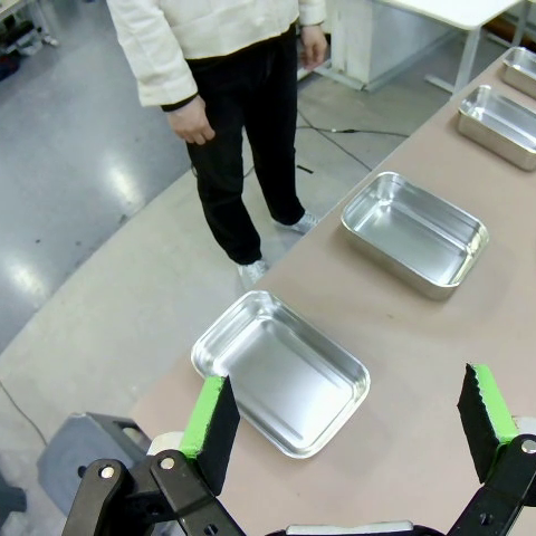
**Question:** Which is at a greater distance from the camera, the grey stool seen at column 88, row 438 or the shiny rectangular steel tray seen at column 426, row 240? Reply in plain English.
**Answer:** The grey stool is farther.

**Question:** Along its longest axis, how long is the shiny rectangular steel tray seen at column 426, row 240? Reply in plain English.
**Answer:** It's about 7.4 inches long.

